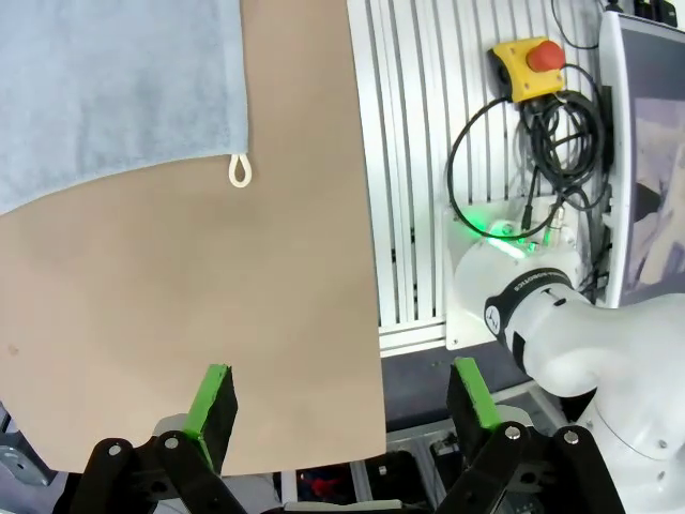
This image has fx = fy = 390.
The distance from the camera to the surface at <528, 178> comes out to 52.6 centimetres.
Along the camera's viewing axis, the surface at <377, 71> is 45.1 centimetres out.
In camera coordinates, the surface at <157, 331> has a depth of 39.9 centimetres.
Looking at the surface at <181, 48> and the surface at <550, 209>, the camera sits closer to the surface at <181, 48>.
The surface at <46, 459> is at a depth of 46.4 centimetres.
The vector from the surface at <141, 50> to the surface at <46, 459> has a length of 64.4 centimetres.
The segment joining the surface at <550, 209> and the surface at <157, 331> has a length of 54.8 centimetres.
